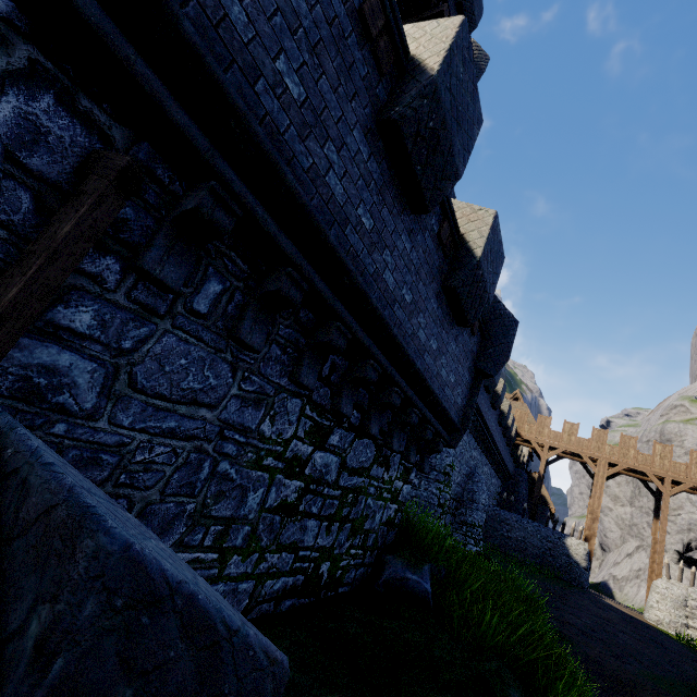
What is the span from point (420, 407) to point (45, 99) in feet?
19.6

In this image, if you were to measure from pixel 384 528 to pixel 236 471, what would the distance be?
4.48m

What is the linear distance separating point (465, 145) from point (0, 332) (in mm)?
5216

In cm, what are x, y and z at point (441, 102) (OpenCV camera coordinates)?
(107, -282, 400)

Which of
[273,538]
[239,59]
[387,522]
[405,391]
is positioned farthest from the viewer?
[387,522]

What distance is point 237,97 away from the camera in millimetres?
2457

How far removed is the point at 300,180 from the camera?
3.12 m

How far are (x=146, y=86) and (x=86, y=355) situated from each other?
1.77 meters

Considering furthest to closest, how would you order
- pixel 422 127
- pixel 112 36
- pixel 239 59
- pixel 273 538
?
pixel 273 538
pixel 422 127
pixel 239 59
pixel 112 36

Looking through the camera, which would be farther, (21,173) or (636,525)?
(636,525)

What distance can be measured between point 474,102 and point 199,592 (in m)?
5.92

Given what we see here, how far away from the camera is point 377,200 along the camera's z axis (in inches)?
163

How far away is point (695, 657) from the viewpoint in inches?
637

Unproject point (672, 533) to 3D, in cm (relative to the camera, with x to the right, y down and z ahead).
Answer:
(4192, 2389, 4509)

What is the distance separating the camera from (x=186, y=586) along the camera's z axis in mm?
1130

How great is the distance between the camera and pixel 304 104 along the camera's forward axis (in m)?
3.03

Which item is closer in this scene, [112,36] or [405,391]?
[112,36]

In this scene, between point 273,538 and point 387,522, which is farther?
point 387,522

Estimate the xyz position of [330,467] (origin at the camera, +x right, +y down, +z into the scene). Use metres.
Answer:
(-0.26, 1.74, 5.08)

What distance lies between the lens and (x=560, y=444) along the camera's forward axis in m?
30.0

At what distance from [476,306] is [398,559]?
16.5ft

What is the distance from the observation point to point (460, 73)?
4.24 meters

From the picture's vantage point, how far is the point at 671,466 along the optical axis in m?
26.1
